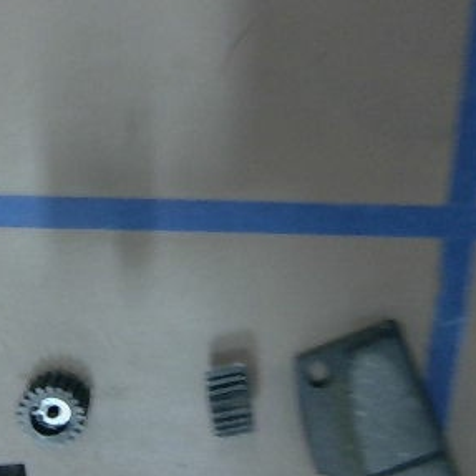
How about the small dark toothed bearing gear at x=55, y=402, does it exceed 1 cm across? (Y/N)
Y.

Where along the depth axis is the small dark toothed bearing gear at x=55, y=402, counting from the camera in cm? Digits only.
28.1

